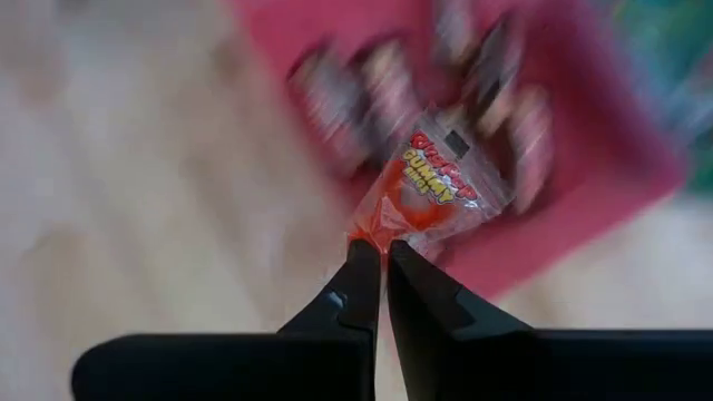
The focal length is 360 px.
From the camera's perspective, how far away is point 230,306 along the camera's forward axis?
253 mm

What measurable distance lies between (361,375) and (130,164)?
0.894 feet

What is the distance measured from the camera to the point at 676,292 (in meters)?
0.263

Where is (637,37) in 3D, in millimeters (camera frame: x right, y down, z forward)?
(195, -111, 246)

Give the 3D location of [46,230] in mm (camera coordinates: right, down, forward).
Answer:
(-215, 21, 250)

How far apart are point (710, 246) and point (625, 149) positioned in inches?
4.21

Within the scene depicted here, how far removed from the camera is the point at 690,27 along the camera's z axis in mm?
252

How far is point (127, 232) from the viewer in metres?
0.252

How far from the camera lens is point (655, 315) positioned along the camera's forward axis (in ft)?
0.861

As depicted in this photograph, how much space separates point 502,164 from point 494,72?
0.060 metres

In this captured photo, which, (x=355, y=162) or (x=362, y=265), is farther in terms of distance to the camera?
(x=355, y=162)

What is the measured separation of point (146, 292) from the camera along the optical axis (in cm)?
25.1

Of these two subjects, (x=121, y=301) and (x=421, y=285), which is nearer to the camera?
(x=421, y=285)

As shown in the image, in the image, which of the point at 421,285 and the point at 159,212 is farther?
the point at 159,212

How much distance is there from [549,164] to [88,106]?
332 millimetres

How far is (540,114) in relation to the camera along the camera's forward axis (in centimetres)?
23.4

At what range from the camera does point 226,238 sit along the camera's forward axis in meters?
0.255
